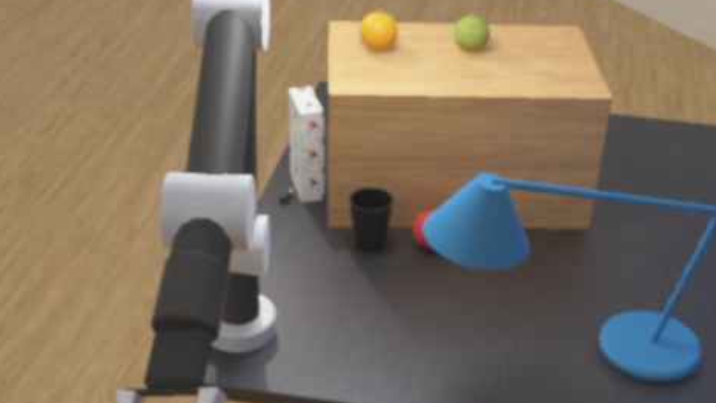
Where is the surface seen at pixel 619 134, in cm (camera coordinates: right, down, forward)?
(54.0, -13.8, 214.3)

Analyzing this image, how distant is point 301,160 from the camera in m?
1.856

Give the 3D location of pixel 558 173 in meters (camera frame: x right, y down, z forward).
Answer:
(0.344, -0.049, 1.788)

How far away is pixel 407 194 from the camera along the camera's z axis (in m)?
1.806

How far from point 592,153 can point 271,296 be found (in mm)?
591

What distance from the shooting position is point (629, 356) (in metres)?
1.537

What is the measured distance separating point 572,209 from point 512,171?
13.8cm

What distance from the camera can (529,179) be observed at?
1.793 m

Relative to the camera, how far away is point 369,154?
1.761 meters

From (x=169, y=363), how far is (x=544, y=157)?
3.022ft

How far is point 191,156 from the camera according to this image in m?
1.185

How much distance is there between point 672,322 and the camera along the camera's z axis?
160.5cm

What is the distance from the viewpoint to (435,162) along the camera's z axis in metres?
1.772

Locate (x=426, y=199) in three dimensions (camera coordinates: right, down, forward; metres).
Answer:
(0.118, -0.004, 1.812)

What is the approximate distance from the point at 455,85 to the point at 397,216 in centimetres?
25.4

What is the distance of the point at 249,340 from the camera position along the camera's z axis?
5.075 feet

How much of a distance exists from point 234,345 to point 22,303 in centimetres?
147.3
